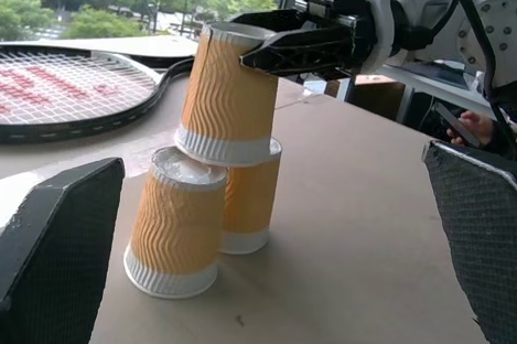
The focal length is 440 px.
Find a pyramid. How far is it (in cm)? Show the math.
Location: (212, 176)
Edge pixels: (182, 297), (259, 28)
Span in pixels = √((259 - 182)² + (297 - 28)²) = 280 px
Physical span ≈ 19.0 cm
Depth = focal length · physical span / span in pixels = 440 · 19.0 / 280 = 29.9 cm
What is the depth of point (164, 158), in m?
0.298
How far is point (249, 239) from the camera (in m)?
0.350
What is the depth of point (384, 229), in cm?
43.1
